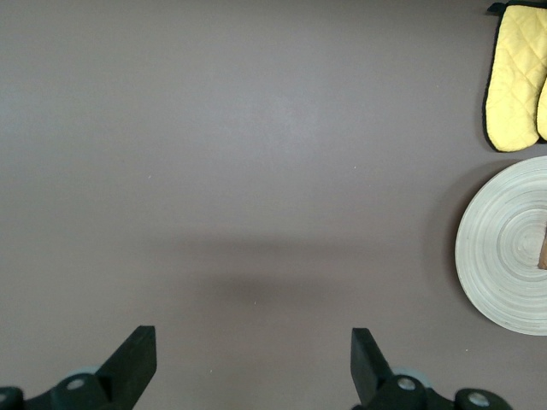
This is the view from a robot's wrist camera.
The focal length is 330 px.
- In three-dimensional space, how far apart are pixel (332, 24) and pixel (506, 58)?
- ~28.6 cm
- Checking: how far is pixel (56, 46) from my camera right now?
- ~52.8 cm
- Judging from the image, how far is pixel (373, 97) from pixel (421, 206)?
- ~19.9 cm
